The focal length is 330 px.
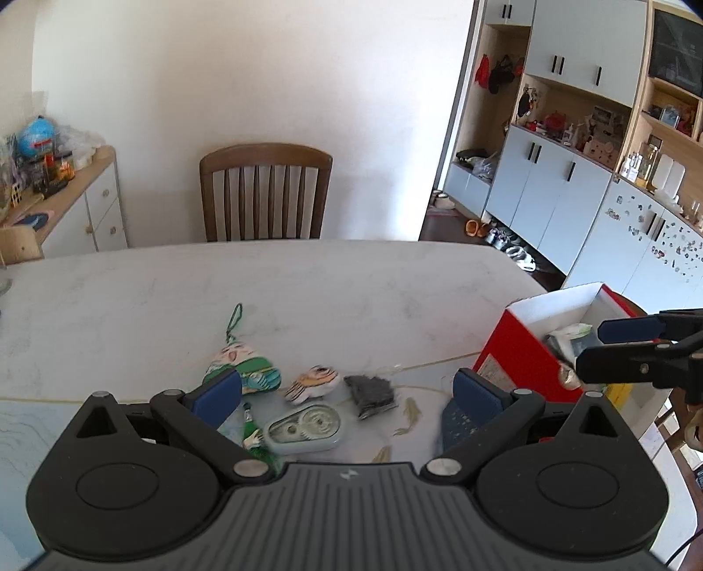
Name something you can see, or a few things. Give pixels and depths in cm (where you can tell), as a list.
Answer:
- pale correction-tape dispenser (305,428): 28.8 cm
- wooden chair (266,155): 101.0 cm
- striped shell-shaped charm (314,383): 30.8 cm
- green bottle (255,439): 27.1 cm
- green pouch charm (246,369)
- marble table (307,286): 48.3 cm

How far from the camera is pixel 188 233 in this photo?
1.152 metres

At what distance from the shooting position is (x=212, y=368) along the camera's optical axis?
0.989 feet

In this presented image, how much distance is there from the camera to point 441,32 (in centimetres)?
93.5

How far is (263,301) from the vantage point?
1.451 feet

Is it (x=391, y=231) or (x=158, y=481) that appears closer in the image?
(x=158, y=481)

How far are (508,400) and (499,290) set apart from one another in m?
0.519

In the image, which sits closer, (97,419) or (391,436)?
(97,419)

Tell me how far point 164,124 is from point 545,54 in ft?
8.222

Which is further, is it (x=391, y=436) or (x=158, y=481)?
(x=391, y=436)

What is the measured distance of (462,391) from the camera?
0.124 m

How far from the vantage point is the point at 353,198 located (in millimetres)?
1314

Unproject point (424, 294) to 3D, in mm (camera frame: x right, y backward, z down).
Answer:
(121, -512, 3)

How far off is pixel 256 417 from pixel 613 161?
2405mm

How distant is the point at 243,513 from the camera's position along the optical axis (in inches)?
1.78

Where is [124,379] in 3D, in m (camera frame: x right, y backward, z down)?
(-0.252, -0.299, 0.098)

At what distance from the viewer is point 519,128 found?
2.088m

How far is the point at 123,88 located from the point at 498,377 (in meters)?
1.254
